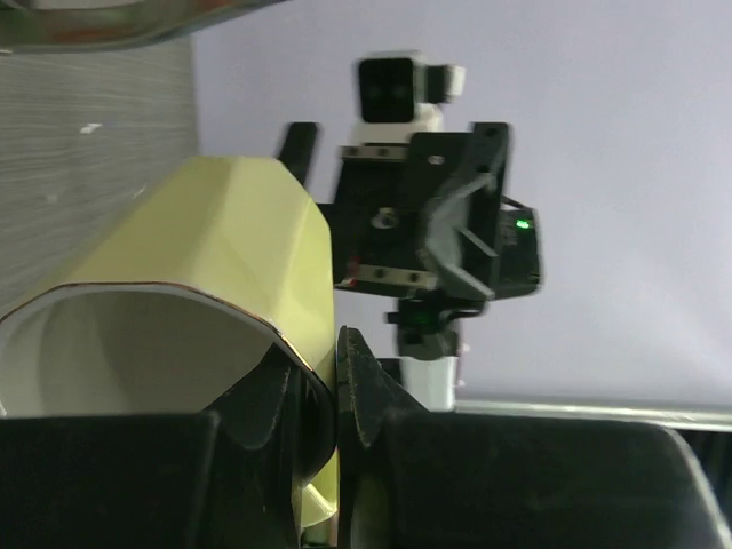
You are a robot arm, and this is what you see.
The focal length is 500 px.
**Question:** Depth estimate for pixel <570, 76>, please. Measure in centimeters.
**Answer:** 72.0

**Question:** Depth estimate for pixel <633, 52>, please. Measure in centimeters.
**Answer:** 71.1

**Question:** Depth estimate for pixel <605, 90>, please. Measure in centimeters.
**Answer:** 72.6

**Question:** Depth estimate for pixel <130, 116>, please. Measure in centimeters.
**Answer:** 51.2

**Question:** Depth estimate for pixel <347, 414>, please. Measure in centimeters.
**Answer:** 8.4

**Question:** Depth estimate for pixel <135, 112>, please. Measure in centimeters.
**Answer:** 51.9

